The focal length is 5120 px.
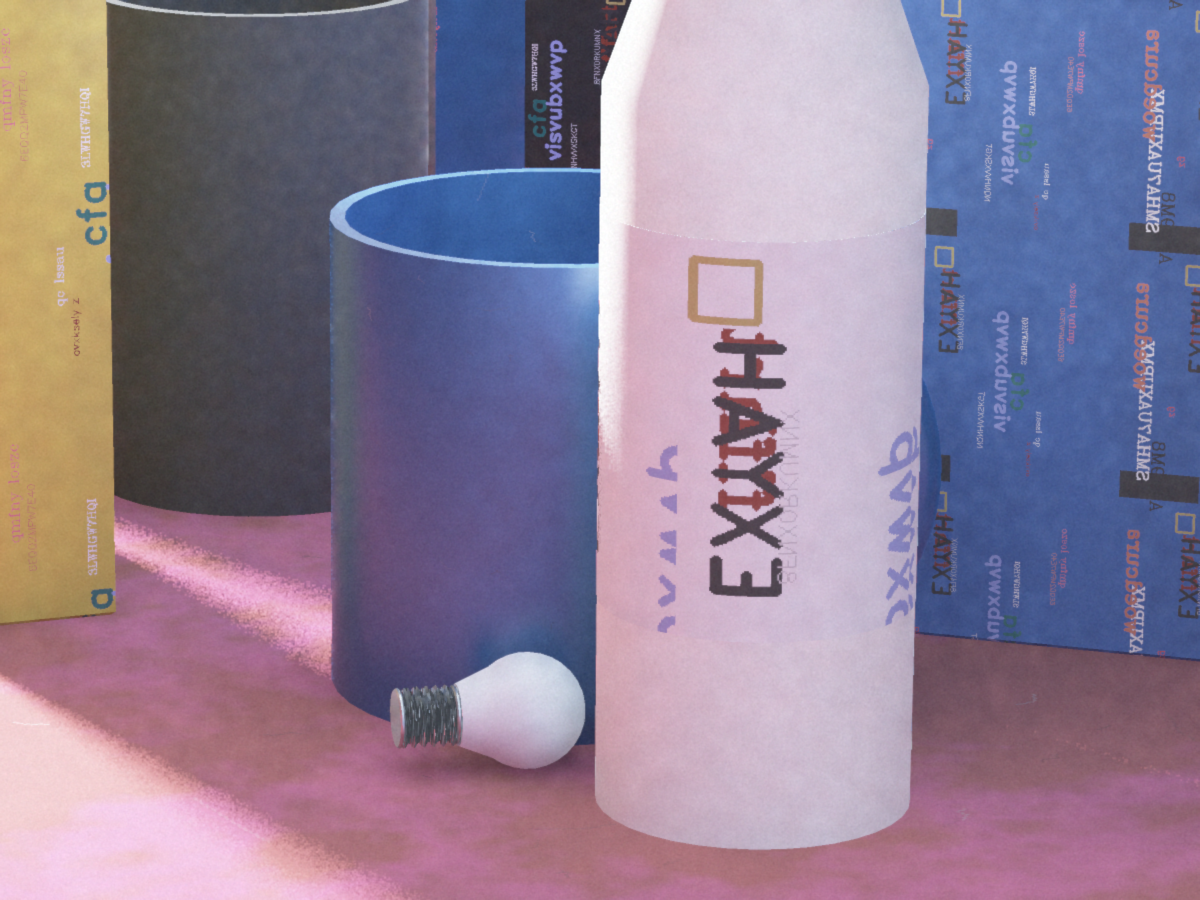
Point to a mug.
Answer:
(242, 232)

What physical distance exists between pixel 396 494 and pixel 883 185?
0.13m

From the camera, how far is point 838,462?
930mm

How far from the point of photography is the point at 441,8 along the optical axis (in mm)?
1380

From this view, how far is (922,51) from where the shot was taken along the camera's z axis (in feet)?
3.43

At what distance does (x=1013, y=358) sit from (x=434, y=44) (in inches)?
12.11

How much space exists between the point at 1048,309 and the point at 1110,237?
0.02 metres

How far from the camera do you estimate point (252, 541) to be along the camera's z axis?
3.739ft

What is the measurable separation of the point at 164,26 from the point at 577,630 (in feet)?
0.69

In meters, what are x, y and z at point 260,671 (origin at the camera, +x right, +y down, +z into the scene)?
(-0.070, 0.045, 1.048)

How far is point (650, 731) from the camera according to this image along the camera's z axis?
948mm

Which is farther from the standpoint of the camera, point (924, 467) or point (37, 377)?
point (37, 377)

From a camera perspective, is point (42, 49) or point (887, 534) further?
point (42, 49)

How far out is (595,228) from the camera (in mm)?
1066

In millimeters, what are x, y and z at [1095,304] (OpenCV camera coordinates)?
(101, -30, 1047)

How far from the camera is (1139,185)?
1.04 m

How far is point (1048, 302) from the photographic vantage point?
105.0 centimetres

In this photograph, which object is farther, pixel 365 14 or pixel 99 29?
pixel 365 14
